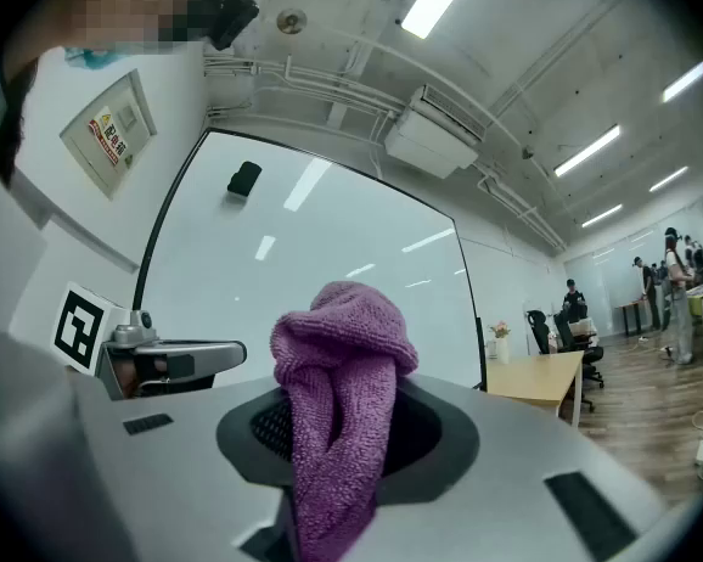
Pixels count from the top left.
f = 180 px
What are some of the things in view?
In view are a whiteboard, a cloth, a black-and-white square marker, a table, office chairs, flowers in a vase, ceiling lights and several people.
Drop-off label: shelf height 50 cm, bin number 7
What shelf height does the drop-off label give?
The label gives a shelf height of 50 cm.
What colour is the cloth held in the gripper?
Purple
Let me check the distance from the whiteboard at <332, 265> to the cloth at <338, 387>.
43.0 centimeters.
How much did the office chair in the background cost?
I can't tell the chair's price from a photo.
